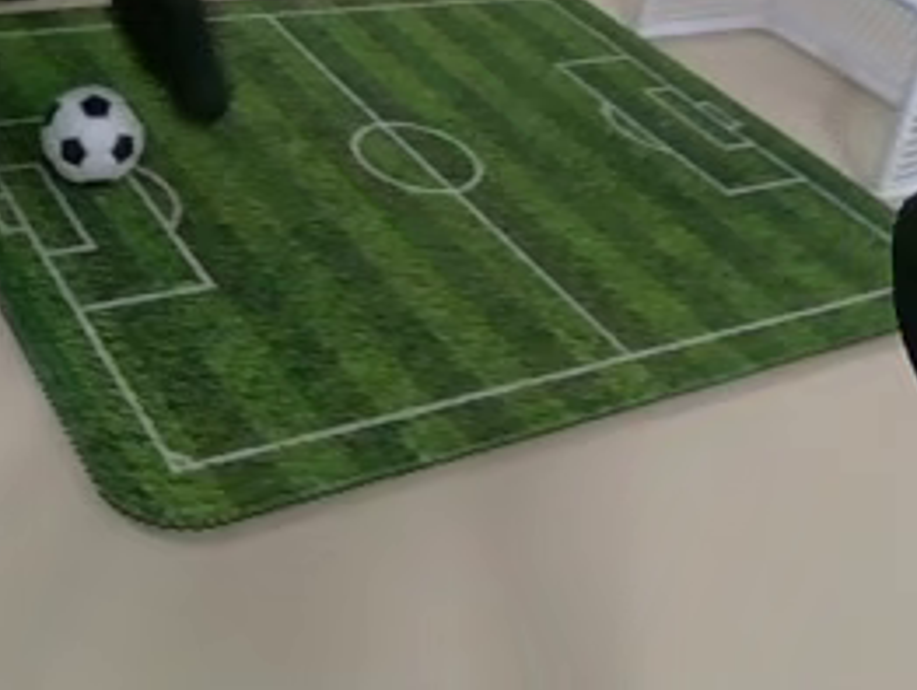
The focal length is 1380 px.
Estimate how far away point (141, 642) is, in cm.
20.4
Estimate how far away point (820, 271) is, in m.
0.333
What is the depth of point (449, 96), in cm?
38.5
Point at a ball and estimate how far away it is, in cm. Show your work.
Location: (92, 134)
Edge pixels: (43, 136), (145, 136)
Size in the image = 145 - 43 = 102 px
Actual size ≈ 2.3 cm
Distance from the camera = focal length × actual size / size in the image = 1380 × 2.3 / 102 = 31.1 cm
